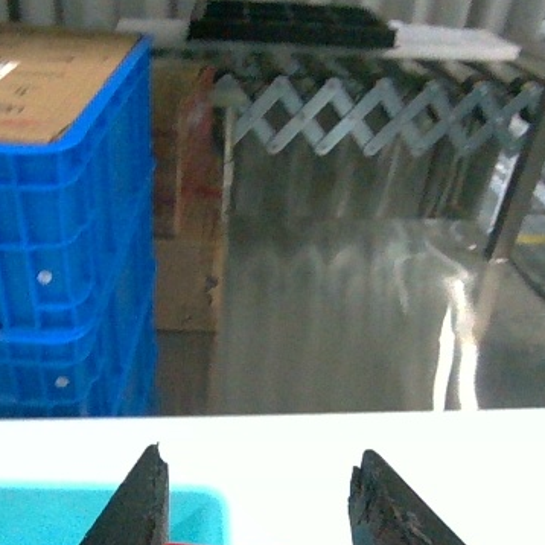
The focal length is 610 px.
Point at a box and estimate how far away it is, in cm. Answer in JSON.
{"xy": [191, 259], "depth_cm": 97.8}
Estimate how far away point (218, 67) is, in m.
1.339
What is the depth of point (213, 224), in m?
1.001
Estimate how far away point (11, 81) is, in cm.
59.0
